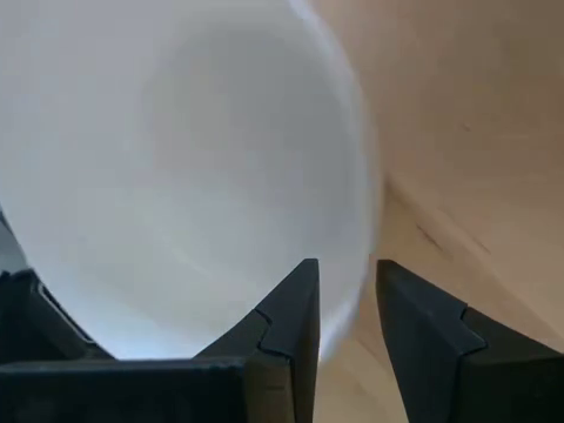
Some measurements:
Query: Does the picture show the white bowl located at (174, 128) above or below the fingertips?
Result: Above.
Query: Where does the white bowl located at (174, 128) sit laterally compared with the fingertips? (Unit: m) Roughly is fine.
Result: Left 0.08 m.
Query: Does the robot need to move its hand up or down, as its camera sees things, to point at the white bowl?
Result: Up.
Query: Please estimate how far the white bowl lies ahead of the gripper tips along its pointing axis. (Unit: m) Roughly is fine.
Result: 0.08 m.
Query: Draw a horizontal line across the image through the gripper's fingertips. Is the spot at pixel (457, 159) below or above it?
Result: Above.
